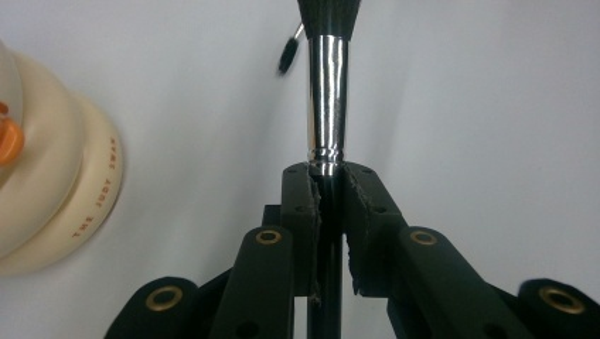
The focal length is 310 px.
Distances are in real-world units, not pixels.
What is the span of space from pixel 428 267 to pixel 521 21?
23.2 centimetres

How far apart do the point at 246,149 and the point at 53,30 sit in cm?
16.4

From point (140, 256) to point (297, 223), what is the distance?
0.425ft

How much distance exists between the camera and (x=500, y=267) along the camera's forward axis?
0.540 ft

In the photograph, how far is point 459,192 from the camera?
177mm

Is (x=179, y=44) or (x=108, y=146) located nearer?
(x=108, y=146)

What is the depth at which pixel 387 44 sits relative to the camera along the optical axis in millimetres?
206

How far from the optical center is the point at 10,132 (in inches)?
3.91

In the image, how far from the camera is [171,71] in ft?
0.659

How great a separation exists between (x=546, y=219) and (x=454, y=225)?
0.173ft

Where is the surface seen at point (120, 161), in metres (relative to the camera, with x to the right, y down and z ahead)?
(-0.099, -0.004, 0.169)

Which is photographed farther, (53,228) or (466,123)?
(466,123)

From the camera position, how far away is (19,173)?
113mm

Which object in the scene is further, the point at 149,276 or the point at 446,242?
the point at 149,276

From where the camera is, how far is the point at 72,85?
0.651 feet

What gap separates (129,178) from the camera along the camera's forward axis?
0.180m

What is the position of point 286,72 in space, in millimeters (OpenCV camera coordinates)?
(-9, -63, 200)
